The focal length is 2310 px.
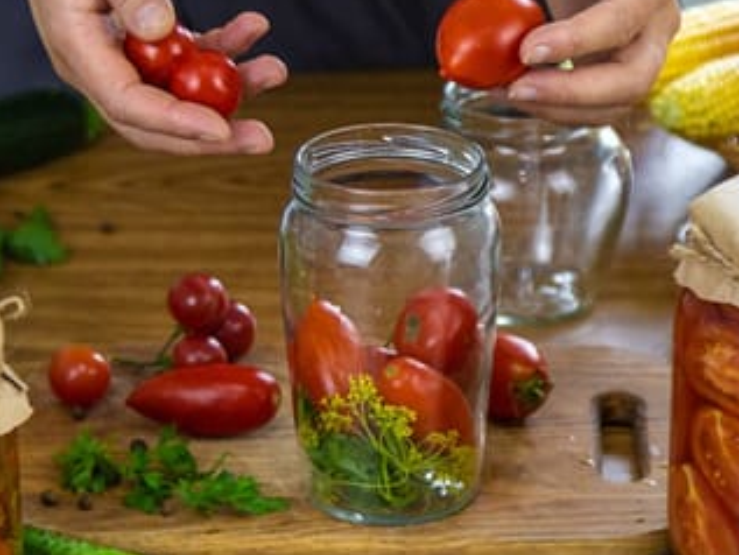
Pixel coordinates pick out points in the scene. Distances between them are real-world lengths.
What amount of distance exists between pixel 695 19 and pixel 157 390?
73cm

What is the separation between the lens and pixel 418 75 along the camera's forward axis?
2.16 m

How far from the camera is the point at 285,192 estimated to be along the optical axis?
193 cm

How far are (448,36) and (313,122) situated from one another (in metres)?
0.51

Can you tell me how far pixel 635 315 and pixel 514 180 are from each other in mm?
136

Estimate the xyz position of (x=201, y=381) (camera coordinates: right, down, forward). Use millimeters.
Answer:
(-109, 68, 1507)

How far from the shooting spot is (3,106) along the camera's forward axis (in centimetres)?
196

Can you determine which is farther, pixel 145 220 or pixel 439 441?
pixel 145 220

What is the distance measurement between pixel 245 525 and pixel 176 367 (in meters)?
0.21

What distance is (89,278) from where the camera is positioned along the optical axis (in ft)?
5.81

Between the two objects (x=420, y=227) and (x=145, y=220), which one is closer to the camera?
(x=420, y=227)

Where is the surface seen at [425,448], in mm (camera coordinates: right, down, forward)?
(34, 104, 1403)

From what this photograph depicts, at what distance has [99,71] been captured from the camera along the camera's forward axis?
1.53 metres

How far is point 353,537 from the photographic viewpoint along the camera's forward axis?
138 cm

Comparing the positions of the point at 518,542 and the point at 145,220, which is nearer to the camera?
the point at 518,542

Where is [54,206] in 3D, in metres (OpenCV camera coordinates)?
(-0.26, -0.06, 1.91)

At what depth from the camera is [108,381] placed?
1.57m

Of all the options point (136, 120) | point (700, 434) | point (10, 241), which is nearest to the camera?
point (700, 434)

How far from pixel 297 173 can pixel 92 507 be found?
0.79ft

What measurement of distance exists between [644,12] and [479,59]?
116 millimetres

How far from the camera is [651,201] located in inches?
74.2

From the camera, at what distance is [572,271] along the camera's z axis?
172 centimetres

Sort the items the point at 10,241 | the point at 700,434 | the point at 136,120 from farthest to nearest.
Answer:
the point at 10,241, the point at 136,120, the point at 700,434
